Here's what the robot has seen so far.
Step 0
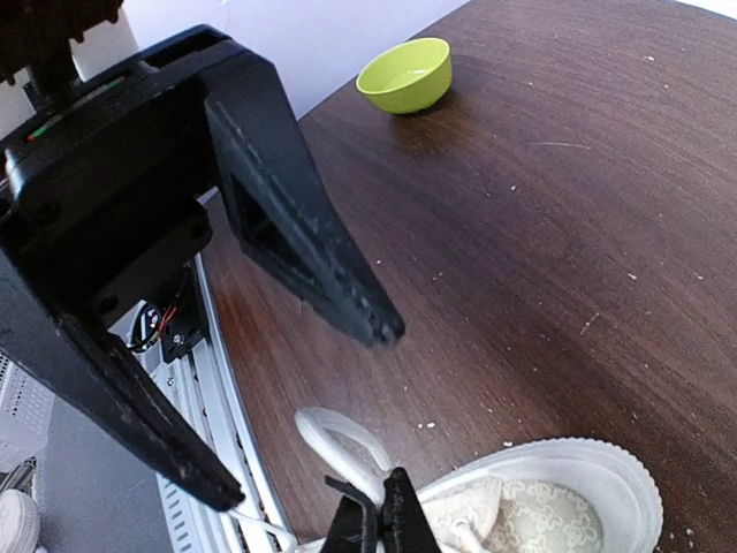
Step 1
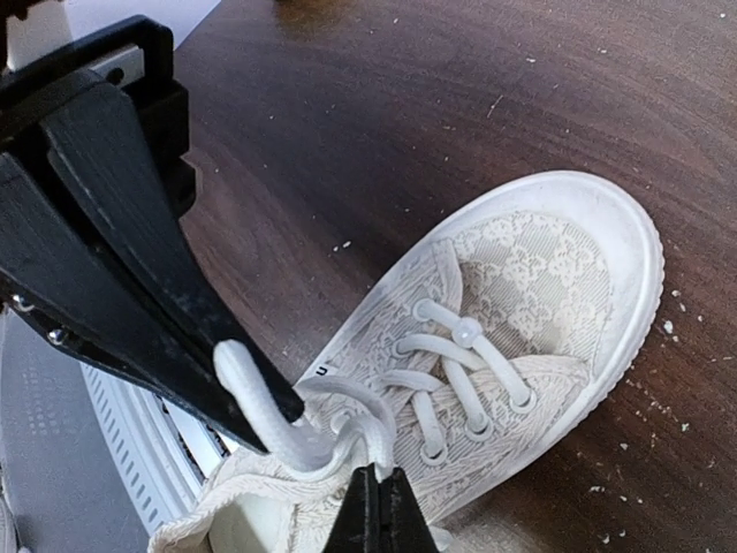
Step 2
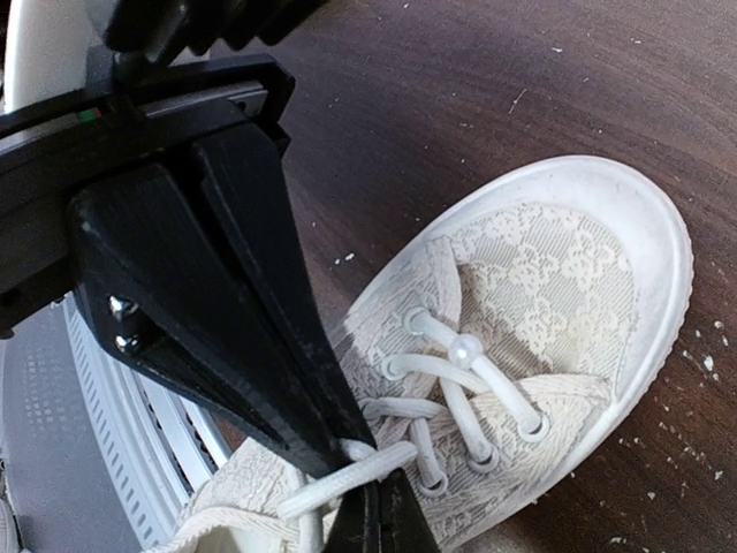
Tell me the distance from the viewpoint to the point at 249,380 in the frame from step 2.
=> The depth is 6.8cm.
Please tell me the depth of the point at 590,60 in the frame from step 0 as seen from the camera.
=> Looks like 33.5cm.
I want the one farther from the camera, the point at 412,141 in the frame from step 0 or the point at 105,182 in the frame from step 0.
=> It's the point at 412,141 in the frame from step 0.
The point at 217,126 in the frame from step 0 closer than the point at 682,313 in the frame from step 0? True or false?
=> True
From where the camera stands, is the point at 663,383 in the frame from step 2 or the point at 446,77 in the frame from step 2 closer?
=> Going with the point at 663,383 in the frame from step 2.
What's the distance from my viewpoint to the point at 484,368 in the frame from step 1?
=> That's 11.6cm.
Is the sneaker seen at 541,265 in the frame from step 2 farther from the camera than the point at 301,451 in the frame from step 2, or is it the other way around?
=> Looks like the sneaker seen at 541,265 in the frame from step 2.
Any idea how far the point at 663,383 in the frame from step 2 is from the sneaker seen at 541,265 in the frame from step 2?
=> Estimated: 7.3cm.
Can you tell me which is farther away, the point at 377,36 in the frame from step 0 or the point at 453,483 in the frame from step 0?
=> The point at 377,36 in the frame from step 0 is more distant.
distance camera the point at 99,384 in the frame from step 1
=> 28.1cm from the camera.
